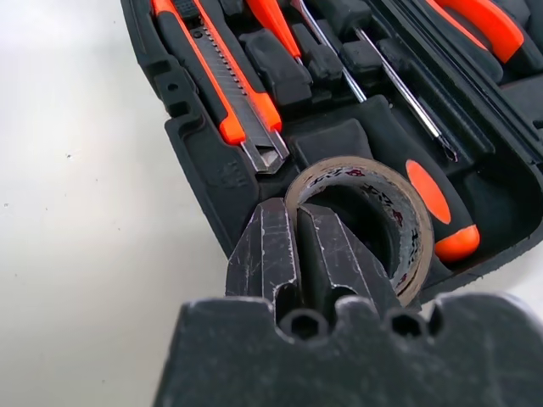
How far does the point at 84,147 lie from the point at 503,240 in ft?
0.634

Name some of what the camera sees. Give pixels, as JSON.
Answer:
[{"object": "small grey ring-shaped tape roll", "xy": [373, 212]}]

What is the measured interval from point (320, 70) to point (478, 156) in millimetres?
86

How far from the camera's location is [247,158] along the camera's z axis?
0.467 feet

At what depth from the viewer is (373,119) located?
0.512 ft

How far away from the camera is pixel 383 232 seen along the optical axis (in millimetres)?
123

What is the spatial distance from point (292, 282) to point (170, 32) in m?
0.161

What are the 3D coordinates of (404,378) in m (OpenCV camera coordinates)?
(0.017, 0.022, 0.041)

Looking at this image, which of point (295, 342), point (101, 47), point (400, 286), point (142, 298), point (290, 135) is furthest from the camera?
point (101, 47)

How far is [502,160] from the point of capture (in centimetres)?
15.3

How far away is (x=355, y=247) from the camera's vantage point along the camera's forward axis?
7.3 cm

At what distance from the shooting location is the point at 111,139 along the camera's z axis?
16.6 cm

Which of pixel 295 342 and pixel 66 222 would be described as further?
pixel 66 222

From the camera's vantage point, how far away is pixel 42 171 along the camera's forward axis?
154 millimetres

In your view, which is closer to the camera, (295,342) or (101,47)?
(295,342)

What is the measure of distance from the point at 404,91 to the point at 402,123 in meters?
0.019

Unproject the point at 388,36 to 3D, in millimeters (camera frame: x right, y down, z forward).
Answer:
(68, -93, 186)

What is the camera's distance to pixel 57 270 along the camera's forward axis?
13.5 cm
